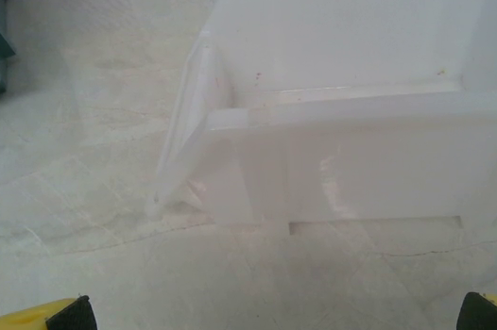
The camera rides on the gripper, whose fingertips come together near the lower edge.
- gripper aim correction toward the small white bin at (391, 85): Right: 7.6cm, up: 2.0cm
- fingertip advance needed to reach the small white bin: 17.5cm
